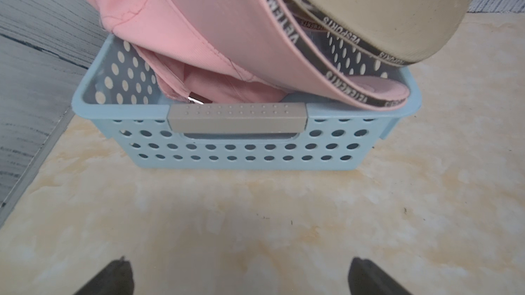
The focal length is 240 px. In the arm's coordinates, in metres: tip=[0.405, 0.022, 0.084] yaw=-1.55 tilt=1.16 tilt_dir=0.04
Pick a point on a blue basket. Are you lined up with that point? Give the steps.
Blue basket: at (253, 150)
Where the gripper would land if it went straight down: (238, 294)
Error right in the image ≈ 0.014 m
Error up in the image ≈ 0.080 m
Image right, in the arm's axes = (cos(yaw), sin(yaw)) = (cos(-1.55), sin(-1.55)) = (0.021, -1.000)
Image up, in the arm's axes = (-sin(yaw), cos(yaw)) = (1.000, 0.021)
Move = error right * image right + error up * image up = 0.014 * (0.021, -1.000) + 0.080 * (1.000, 0.021) = (0.080, -0.012) m
Goal = tip + move = (0.405, 0.022) + (0.080, -0.012) = (0.485, 0.010) m
Distance to move = sqrt(0.080^2 + (-0.012)^2) = 0.081 m
Lined up (within 0.02 m)? 0.081 >= 0.02, so no
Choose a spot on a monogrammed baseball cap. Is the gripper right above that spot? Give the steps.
Monogrammed baseball cap: at (399, 0)
Where the gripper would land if it went straight down: (238, 294)
Error right in the image ≈ 0.117 m
Error up in the image ≈ 0.150 m
Image right, in the arm's axes = (cos(yaw), sin(yaw)) = (cos(-1.55), sin(-1.55)) = (0.021, -1.000)
Image up, in the arm's axes = (-sin(yaw), cos(yaw)) = (1.000, 0.021)
Move = error right * image right + error up * image up = 0.117 * (0.021, -1.000) + 0.150 * (1.000, 0.021) = (0.152, -0.114) m
Goal = tip + move = (0.405, 0.022) + (0.152, -0.114) = (0.557, -0.092) m
Distance to move = sqrt(0.152^2 + (-0.114)^2) = 0.190 m
Lined up (within 0.02 m)? 0.190 >= 0.02, so no
